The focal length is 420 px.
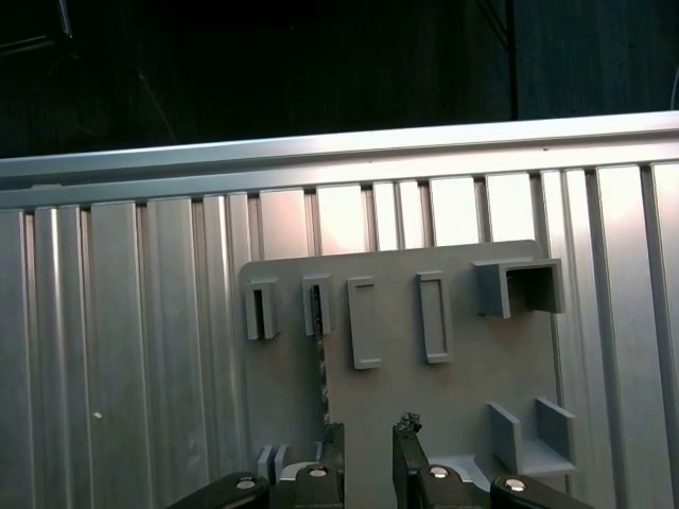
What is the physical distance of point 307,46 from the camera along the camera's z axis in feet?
3.676

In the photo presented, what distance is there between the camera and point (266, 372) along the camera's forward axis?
0.283 m

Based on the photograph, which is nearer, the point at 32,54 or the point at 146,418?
the point at 146,418

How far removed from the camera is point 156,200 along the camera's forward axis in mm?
294

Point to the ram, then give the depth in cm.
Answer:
(318, 366), 28.2 cm

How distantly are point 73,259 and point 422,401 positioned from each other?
0.850 ft

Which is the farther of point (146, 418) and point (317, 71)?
point (317, 71)

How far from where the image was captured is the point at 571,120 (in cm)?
29.5

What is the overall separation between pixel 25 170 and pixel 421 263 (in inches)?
11.10

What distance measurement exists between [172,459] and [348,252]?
0.186 metres

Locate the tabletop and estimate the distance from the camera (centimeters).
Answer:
(127, 372), 28.6 centimeters

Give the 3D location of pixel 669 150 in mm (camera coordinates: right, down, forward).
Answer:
(236, -78, 296)

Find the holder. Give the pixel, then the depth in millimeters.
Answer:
(446, 415), 281 millimeters

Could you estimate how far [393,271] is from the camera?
0.285 meters

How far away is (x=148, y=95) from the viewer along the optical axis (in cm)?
110.6

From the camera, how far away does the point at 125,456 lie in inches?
11.23

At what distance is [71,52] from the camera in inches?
43.80

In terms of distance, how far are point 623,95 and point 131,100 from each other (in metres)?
1.326

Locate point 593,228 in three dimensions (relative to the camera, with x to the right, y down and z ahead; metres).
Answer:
(0.181, -0.022, 0.296)
